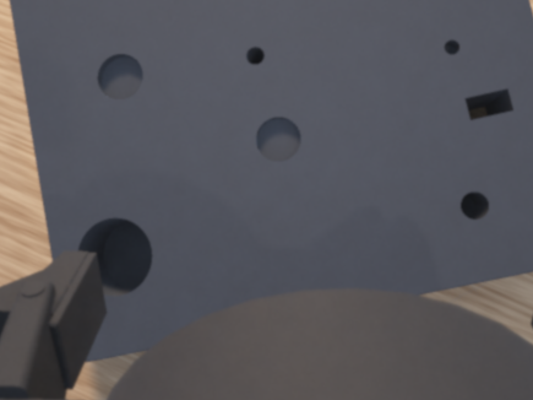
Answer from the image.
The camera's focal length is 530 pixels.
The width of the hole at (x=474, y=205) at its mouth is 0.011 m.
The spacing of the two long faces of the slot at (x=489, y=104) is 0.009 m.
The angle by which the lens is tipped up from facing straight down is 7 degrees.
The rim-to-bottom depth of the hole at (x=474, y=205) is 0.020 m.
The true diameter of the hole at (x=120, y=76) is 0.020 m.
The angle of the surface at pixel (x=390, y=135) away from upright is 90 degrees.
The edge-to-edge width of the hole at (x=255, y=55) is 0.008 m.
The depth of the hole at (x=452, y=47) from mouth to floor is 0.006 m.
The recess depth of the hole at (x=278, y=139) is 0.004 m.
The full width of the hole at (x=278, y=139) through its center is 0.018 m.
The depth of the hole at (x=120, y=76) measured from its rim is 0.004 m.
